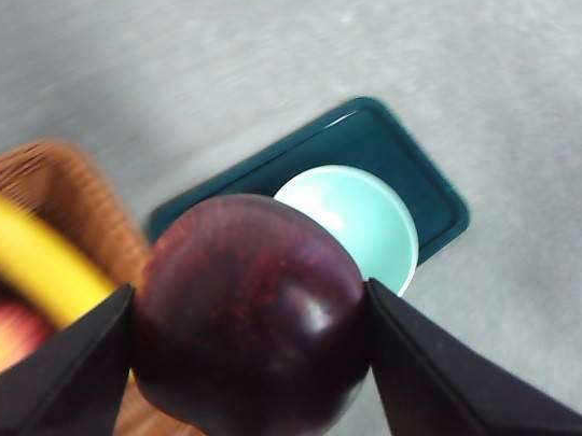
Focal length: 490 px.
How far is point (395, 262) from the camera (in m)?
0.400
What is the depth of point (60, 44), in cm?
46.9
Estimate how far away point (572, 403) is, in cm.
42.1
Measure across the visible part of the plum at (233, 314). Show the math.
Actual size: about 5.0 cm
Edge pixels: (134, 314), (365, 314)
Apparent size = 365 - 134 = 231 px
